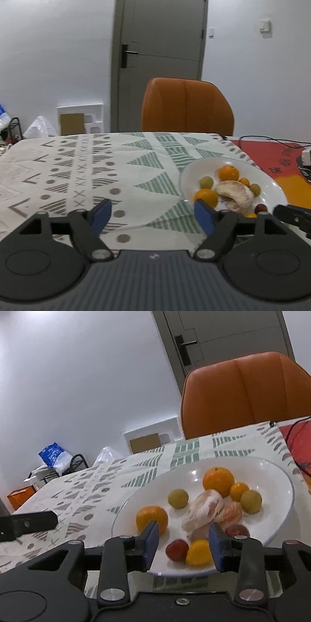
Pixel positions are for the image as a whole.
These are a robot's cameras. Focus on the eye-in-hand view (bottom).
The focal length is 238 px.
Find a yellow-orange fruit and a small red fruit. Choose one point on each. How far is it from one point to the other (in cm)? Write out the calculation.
Yellow-orange fruit: pixel (197, 552), depth ≈ 21.2 cm
Small red fruit: pixel (177, 550), depth ≈ 22.3 cm
Difference across the image ≈ 2.0 cm
Depth difference = 22.3 − 21.2 = 1.1 cm
Straight-line distance = √(difference across the image² + depth difference²) = √(2.0² + 1.1²) = 2.3 cm
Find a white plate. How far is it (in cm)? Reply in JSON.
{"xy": [278, 473], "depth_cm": 25.9}
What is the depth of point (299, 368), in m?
0.669
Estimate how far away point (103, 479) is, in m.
0.516
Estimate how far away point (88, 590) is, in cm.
21.4
